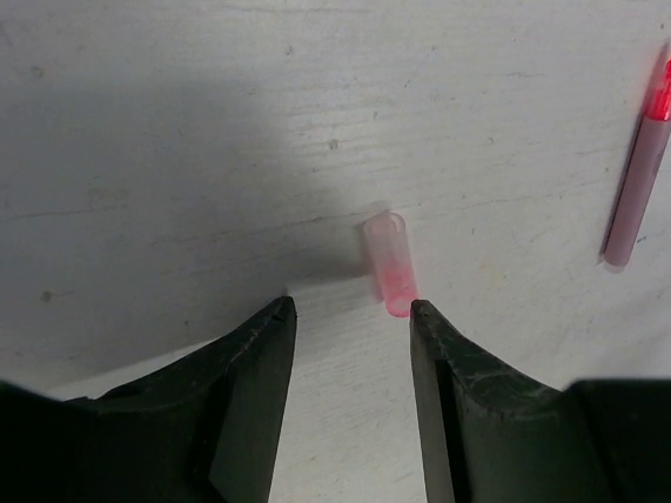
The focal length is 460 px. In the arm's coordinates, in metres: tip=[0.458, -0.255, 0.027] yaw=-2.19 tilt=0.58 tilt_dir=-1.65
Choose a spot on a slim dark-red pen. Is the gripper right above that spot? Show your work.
Slim dark-red pen: at (656, 123)
Going straight down, the gripper lands at: (335, 289)
Gap right in the image ≈ 0.138 m
Gap up in the image ≈ 0.038 m
Image right, in the arm's axes = (cos(yaw), sin(yaw)) = (cos(-2.19), sin(-2.19)) = (-0.580, -0.814)
Image up, in the arm's axes = (-sin(yaw), cos(yaw)) = (0.814, -0.580)
Move = gap right · image right + gap up · image up = 0.138 · (-0.580, -0.814) + 0.038 · (0.814, -0.580) = (-0.049, -0.134) m
Target = tip + move = (0.458, -0.255) + (-0.049, -0.134) = (0.409, -0.389) m
Distance to move = √((-0.049)² + (-0.134)²) = 0.143 m
Lined up (within 0.02 m)? 0.143 ≥ 0.02, so no
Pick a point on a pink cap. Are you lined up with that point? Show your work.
Pink cap: at (384, 229)
Going straight down, the gripper lands at: (335, 289)
Gap right in the image ≈ 0.019 m
Gap up in the image ≈ 0.018 m
Image right, in the arm's axes = (cos(yaw), sin(yaw)) = (cos(-2.19), sin(-2.19)) = (-0.580, -0.814)
Image up, in the arm's axes = (-sin(yaw), cos(yaw)) = (0.814, -0.580)
Move = gap right · image right + gap up · image up = 0.019 · (-0.580, -0.814) + 0.018 · (0.814, -0.580) = (0.004, -0.026) m
Target = tip + move = (0.458, -0.255) + (0.004, -0.026) = (0.462, -0.281) m
Distance to move = √(0.004² + (-0.026)²) = 0.026 m
Lined up (within 0.02 m)? 0.026 ≥ 0.02, so no
